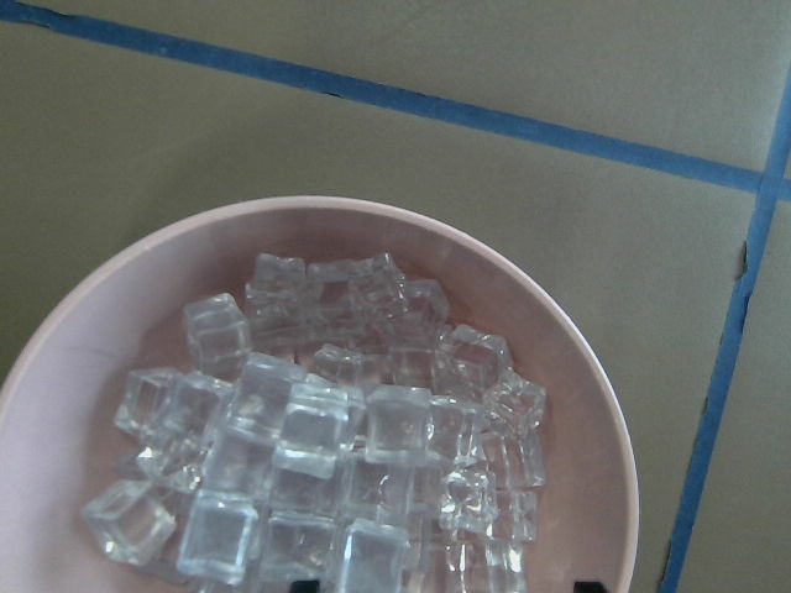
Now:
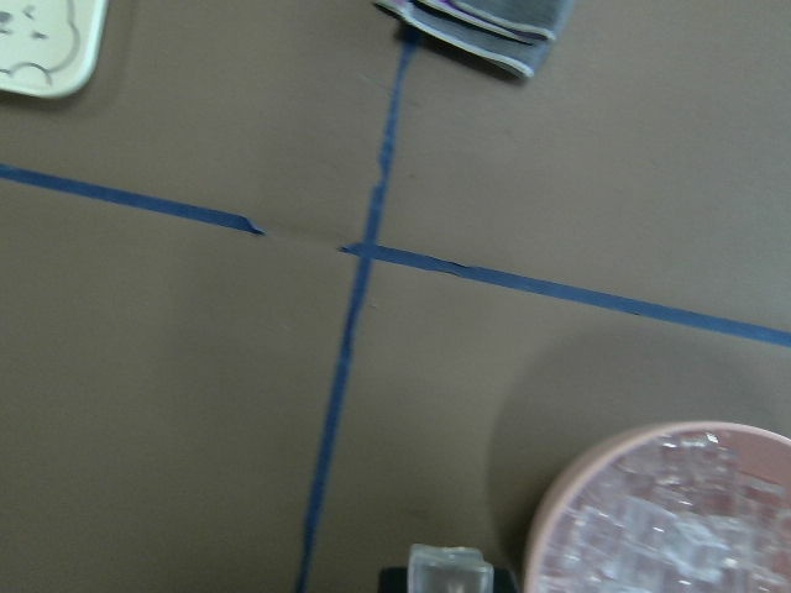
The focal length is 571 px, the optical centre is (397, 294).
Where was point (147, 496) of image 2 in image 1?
out of view
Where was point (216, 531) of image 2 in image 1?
out of view
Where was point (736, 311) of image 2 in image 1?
[488, 95]
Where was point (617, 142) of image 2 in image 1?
out of view
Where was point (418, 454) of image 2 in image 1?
out of view
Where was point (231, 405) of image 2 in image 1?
out of view
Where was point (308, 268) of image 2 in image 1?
out of view
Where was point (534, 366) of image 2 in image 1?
[177, 176]
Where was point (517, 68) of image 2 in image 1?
out of view
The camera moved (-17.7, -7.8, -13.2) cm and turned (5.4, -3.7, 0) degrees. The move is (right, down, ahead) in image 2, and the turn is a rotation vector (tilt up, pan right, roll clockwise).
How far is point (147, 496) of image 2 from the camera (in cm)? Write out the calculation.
Match in image 1: out of view, so can't triangulate
Depth by eye ≈ 40.0 cm
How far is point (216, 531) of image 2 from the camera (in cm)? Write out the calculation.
Match in image 1: out of view, so can't triangulate
Depth by eye ≈ 39.9 cm
